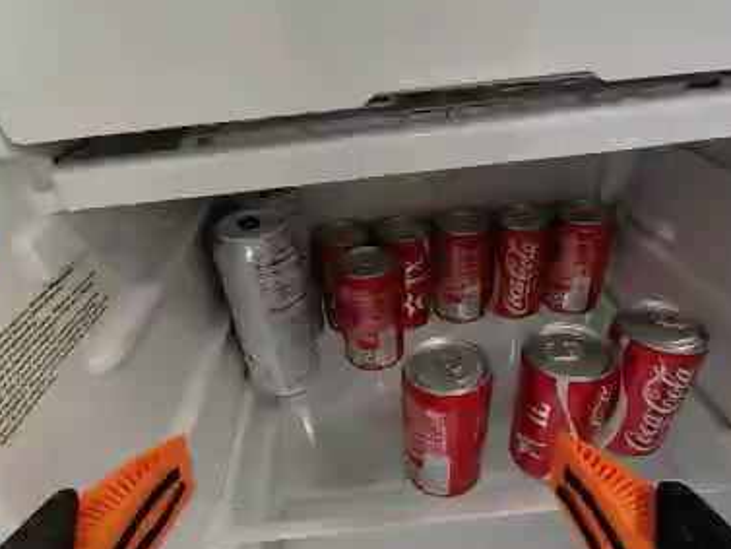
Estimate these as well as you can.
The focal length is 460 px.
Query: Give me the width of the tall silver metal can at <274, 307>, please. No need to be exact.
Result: Approximately 7cm.
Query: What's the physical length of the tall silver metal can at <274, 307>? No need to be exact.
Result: It measures roughly 16cm.
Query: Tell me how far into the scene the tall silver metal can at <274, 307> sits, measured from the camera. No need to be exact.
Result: About 36cm.
